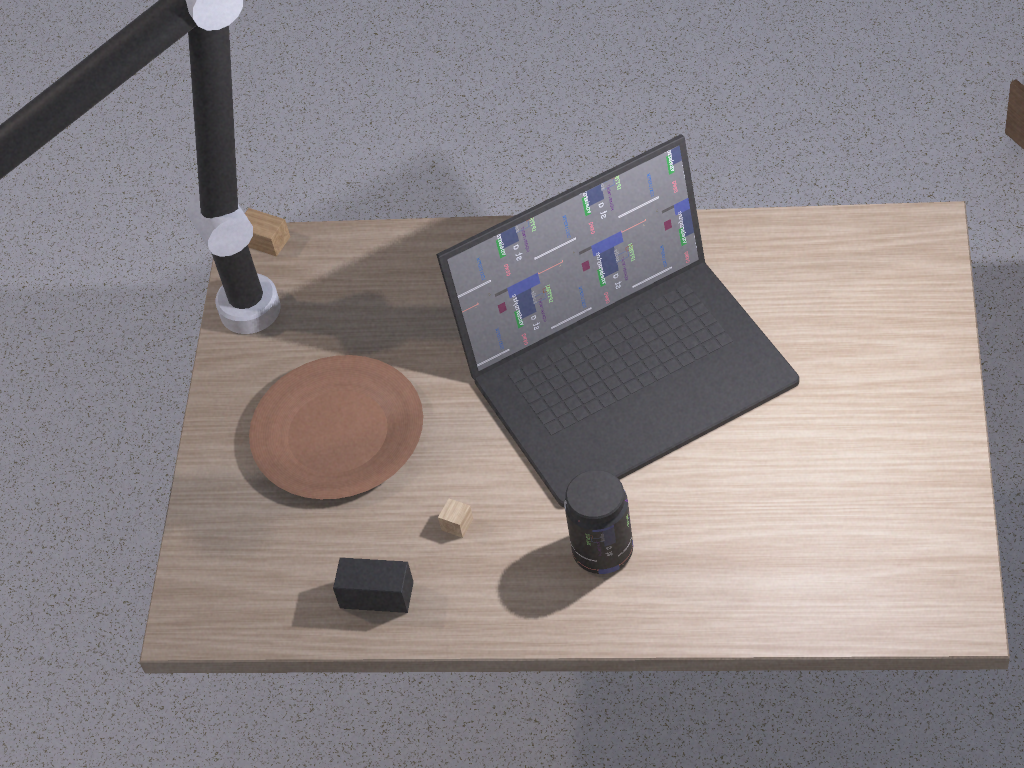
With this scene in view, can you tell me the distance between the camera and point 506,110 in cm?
385.8

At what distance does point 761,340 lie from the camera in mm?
2611

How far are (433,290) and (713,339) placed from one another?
38.0cm

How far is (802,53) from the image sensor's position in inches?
152.00

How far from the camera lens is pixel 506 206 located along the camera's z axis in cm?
371.7

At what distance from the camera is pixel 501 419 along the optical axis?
258.6cm

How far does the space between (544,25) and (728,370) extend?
1.558 m

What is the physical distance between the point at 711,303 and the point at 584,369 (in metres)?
0.188

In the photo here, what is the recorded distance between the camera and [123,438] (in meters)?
3.504

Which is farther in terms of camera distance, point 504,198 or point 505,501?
point 504,198

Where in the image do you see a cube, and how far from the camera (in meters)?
(455, 518), 2.483 meters

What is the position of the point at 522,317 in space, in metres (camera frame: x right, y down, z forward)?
(0.013, -0.083, 2.602)

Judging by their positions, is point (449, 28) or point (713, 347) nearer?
point (713, 347)

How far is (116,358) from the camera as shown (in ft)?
11.840

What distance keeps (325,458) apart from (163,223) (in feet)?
4.333

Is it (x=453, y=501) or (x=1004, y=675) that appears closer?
(x=453, y=501)

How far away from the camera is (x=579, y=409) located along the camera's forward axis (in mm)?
2578

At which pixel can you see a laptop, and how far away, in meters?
[608,324], 2.652 meters

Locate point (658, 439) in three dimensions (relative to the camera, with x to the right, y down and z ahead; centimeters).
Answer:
(17.9, 6.8, 253.9)
